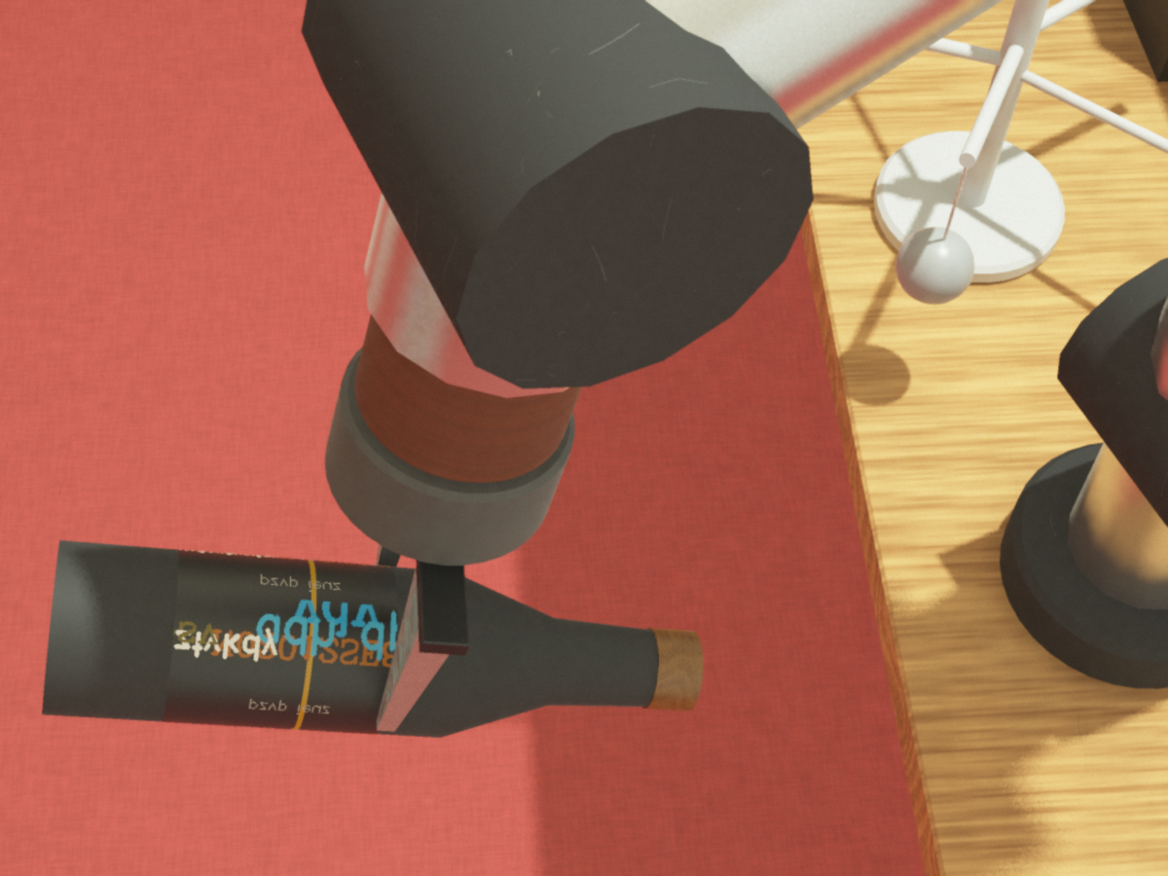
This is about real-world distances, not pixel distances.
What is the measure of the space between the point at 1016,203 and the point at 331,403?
0.96 m

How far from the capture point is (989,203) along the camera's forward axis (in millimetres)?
1095

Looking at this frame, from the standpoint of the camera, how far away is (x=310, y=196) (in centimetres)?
206.1

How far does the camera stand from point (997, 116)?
1.03m

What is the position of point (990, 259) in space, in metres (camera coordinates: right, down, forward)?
(0.229, -0.101, 1.071)

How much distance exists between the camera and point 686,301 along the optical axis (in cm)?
49.4

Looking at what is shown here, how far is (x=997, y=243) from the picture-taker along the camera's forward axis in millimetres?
1078

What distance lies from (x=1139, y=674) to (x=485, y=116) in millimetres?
591

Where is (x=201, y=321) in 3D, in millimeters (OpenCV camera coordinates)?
(-394, -120, 1959)

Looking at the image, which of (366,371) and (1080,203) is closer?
(366,371)

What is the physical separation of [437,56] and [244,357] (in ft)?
4.96

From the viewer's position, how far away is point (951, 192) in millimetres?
1099

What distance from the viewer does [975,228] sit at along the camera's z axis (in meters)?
1.08

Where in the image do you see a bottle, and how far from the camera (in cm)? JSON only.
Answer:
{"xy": [321, 647], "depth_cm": 64.5}

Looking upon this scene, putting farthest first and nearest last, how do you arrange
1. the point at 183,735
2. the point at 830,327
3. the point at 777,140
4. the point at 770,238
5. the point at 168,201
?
the point at 168,201 > the point at 183,735 > the point at 830,327 > the point at 770,238 > the point at 777,140

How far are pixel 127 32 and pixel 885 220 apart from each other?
1351 mm

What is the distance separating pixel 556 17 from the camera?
44.7 cm

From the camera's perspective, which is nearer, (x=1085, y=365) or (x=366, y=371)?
(x=366, y=371)
